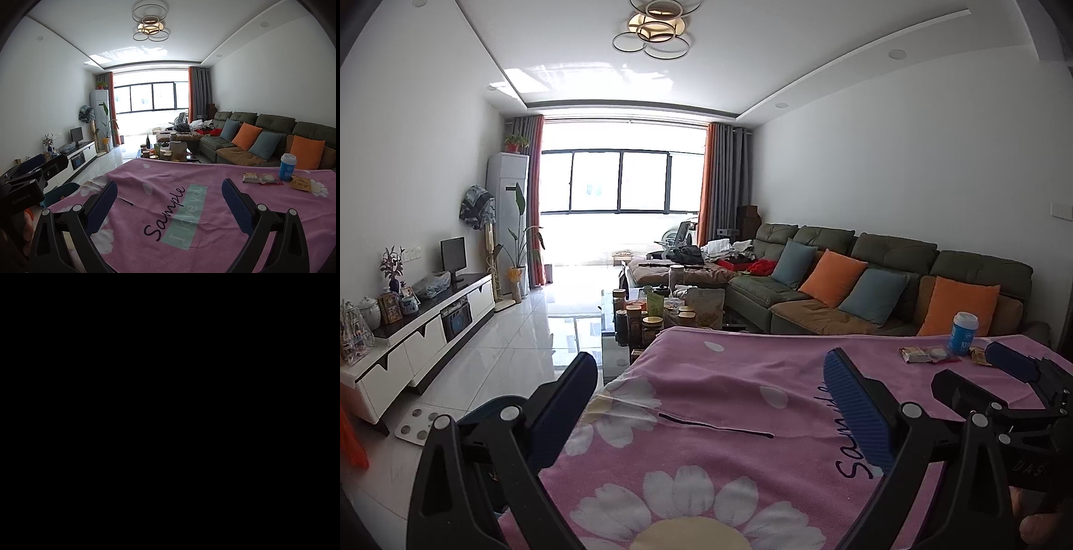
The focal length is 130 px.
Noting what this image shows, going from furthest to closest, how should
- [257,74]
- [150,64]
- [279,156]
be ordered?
[150,64], [257,74], [279,156]

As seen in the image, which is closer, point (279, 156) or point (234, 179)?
point (234, 179)

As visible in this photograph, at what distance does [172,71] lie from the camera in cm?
390.1

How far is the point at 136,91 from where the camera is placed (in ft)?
15.209

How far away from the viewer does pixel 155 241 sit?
16.4 cm

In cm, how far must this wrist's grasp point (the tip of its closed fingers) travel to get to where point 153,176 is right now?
25.7

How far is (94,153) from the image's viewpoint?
2.535 metres

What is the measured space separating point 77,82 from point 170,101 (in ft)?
11.371

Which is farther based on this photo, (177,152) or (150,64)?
(150,64)

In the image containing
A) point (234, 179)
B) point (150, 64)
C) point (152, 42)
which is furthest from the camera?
point (150, 64)

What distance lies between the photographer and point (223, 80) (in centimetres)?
269.4

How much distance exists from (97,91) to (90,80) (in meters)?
0.489

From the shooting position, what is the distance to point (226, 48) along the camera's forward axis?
6.182ft

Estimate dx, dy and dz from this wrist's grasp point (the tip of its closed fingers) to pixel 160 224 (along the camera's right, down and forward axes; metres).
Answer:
(-0.017, 0.107, 0.073)

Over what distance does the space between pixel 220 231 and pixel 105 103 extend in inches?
139.71

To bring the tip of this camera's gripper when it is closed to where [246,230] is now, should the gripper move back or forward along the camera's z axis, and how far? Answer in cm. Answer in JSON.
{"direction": "back", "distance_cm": 7.2}

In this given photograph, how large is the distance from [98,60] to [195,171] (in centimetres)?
327.1

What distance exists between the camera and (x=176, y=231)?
184 millimetres

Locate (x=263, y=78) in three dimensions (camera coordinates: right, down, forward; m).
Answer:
(1.462, -1.029, 1.410)

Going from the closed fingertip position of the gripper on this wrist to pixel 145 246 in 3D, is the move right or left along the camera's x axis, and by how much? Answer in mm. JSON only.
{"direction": "left", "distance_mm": 38}

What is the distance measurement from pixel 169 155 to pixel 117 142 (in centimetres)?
293.0

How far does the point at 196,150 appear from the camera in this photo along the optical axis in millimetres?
2464

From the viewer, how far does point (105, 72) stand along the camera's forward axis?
300.4 cm

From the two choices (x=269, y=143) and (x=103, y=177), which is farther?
(x=269, y=143)

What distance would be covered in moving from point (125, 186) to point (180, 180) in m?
0.155

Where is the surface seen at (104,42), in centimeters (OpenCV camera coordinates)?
(-115.0, -181.8, 153.0)

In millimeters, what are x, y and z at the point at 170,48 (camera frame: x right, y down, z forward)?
(22, -2080, 2213)
